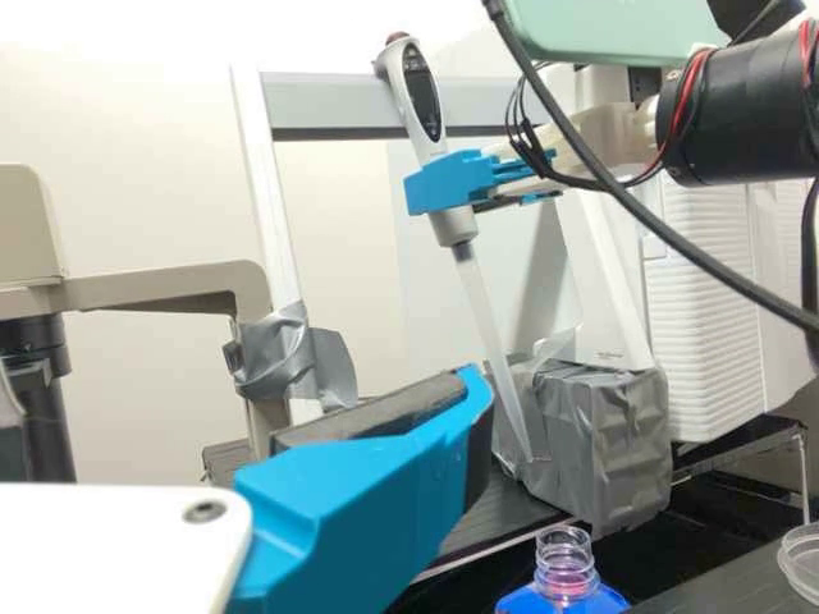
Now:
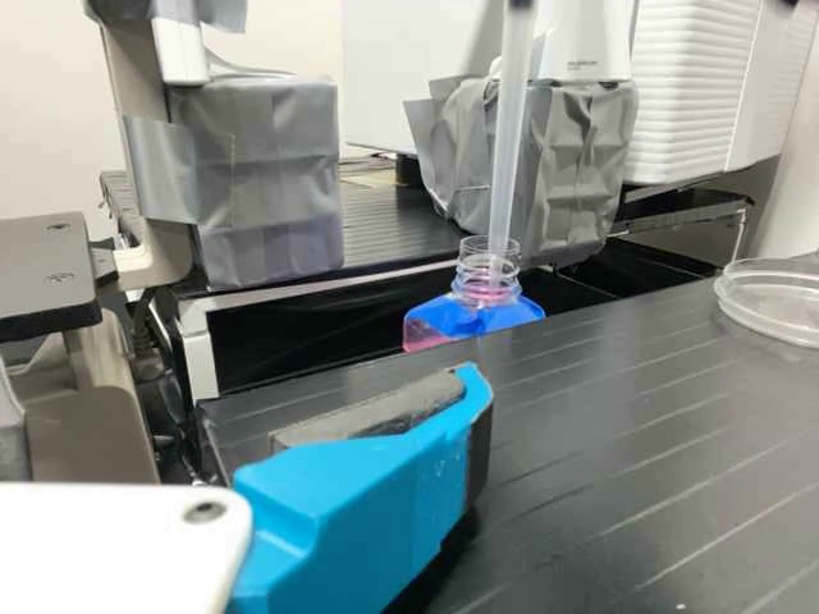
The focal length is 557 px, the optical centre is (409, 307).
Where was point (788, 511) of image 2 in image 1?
out of view
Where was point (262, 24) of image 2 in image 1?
[334, 301]
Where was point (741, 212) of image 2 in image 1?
[797, 438]
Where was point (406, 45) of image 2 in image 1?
[459, 328]
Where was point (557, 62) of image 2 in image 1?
[588, 352]
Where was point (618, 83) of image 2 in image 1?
[645, 370]
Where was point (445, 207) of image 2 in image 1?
[513, 470]
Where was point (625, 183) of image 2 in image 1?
[674, 442]
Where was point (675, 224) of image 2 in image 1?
[734, 461]
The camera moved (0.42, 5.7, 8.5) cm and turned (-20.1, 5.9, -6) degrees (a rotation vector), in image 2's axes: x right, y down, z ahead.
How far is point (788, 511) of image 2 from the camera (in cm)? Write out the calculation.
Same point in image 1: out of view, so can't triangulate
Estimated depth ≈ 17.1 cm
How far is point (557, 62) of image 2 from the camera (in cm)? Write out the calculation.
Same point in image 1: (588, 352)
Lens distortion: small
Without the rotation = (588, 352) rotated by (20.1, -5.9, 6) degrees = (535, 170)
Shift in y = 170 − 62 = 108 px
Pixels from centre = 170 − 307 = -137 px
Depth = (focal length × move down − pixels from centre × move ahead) ÷ shift = (557 × 5.7 − (-137) × 8.5) ÷ 108 = (3174.9 − (-1164.5)) ÷ 108 = 4339.4 ÷ 108 = 40.2 cm
